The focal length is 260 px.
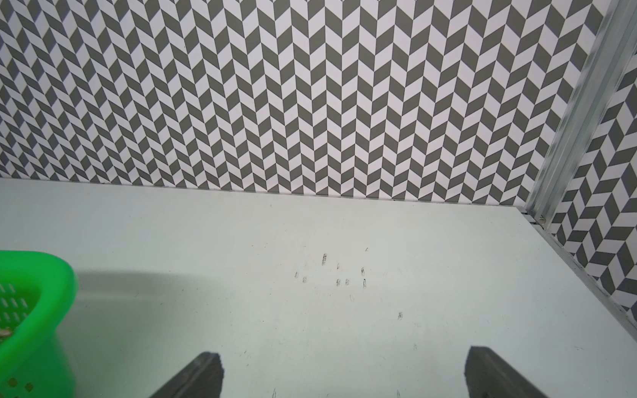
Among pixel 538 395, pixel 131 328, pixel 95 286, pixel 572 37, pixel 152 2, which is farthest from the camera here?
pixel 152 2

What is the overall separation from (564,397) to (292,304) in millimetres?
239

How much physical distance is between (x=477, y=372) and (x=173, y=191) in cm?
53.0

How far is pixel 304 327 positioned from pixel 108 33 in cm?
52.2

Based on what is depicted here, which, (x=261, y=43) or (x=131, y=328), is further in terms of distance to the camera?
(x=261, y=43)

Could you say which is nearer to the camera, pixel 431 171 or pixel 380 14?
pixel 380 14

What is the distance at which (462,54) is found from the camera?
37.9 cm

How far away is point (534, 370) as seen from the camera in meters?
0.211

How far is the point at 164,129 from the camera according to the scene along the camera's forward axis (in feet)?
1.609

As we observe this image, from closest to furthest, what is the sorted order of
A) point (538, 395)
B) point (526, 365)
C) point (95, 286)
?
point (538, 395) → point (526, 365) → point (95, 286)

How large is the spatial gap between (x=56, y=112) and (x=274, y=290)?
55.9 cm

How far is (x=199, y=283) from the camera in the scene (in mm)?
295

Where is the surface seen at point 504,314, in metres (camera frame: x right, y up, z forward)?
(0.198, -0.115, 0.263)

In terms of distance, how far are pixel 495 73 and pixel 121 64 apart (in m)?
0.602

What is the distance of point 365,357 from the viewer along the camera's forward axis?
8.74 inches

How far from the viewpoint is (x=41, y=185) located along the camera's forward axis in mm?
520

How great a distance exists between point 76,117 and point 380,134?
0.576m

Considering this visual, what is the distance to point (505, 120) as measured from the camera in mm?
409

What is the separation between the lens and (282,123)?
457mm

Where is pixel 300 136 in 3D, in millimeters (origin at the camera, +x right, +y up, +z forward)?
(-31, 103, 464)

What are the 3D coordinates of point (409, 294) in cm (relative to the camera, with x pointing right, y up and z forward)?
(10.4, -10.1, 28.5)

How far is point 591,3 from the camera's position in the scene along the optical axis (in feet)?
1.092

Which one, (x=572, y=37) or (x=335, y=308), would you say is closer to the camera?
(x=335, y=308)
